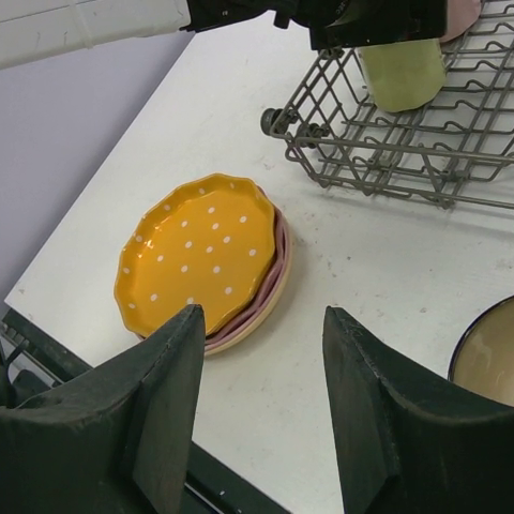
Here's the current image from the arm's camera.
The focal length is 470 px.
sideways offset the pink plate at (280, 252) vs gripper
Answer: right: 1 cm
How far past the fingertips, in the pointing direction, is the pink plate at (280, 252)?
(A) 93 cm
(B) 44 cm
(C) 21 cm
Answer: C
